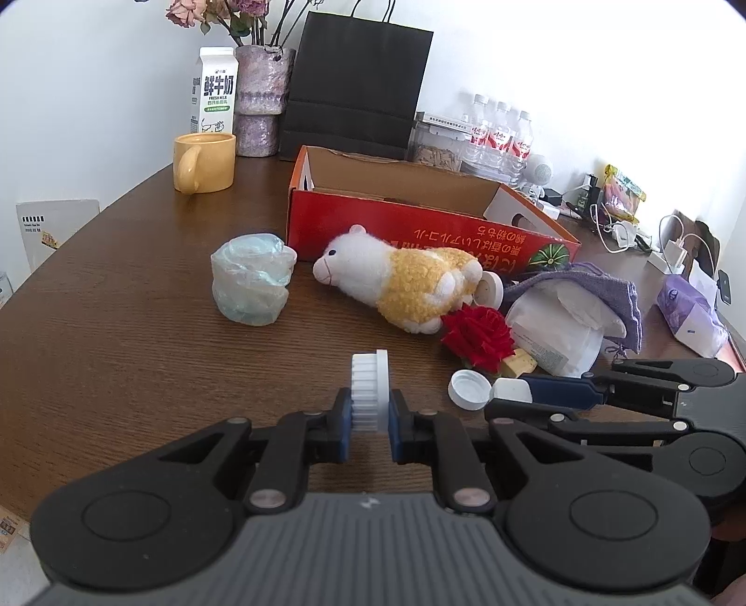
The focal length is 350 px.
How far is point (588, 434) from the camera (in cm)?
12.3
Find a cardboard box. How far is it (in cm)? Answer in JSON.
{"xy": [395, 192], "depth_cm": 52.1}
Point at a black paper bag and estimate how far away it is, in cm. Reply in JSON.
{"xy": [355, 80], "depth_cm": 56.9}
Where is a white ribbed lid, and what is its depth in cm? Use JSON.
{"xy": [369, 367], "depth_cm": 14.9}
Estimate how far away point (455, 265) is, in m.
0.27
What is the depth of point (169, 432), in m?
0.16
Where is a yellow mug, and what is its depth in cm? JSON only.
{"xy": [203, 156], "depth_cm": 40.1}
